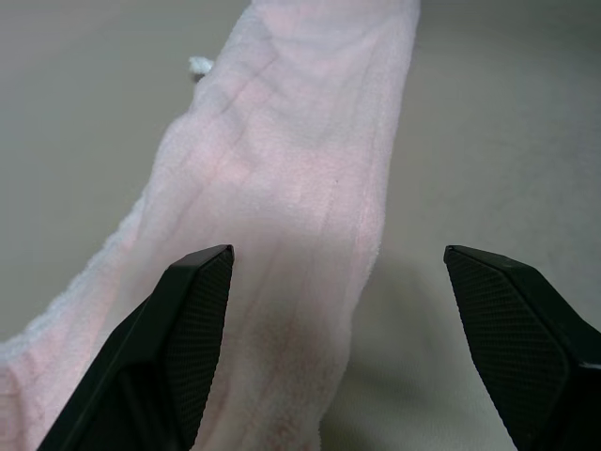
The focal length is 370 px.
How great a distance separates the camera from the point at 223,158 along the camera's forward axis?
0.14 m

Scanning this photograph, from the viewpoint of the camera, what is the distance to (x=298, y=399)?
0.09 metres

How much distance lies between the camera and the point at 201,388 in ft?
0.25

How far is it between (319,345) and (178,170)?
0.271 feet

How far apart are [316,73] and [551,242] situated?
0.448 ft

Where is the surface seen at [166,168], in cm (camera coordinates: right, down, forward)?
(-5.1, -2.2, 14.1)

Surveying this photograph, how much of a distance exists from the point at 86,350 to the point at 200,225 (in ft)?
0.16

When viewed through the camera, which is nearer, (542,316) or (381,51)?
(542,316)

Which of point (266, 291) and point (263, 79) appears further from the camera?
point (263, 79)

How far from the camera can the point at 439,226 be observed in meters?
0.14

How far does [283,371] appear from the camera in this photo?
95mm

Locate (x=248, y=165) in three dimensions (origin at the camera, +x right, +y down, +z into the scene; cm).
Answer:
(-2.0, -2.4, 14.2)

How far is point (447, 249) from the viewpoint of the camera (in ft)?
0.33

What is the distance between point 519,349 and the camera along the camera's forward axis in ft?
0.23

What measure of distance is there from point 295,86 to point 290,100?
0.01 meters

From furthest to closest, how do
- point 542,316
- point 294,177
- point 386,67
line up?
point 386,67 → point 294,177 → point 542,316

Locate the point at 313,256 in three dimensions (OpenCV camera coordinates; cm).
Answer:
(0.4, 0.9, 11.8)

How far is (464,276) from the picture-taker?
93 mm

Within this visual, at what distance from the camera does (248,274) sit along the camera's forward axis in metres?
0.12

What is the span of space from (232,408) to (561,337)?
0.07 m

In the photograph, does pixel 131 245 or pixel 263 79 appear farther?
pixel 263 79

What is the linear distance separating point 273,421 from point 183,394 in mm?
31

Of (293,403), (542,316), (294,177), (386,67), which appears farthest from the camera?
(386,67)
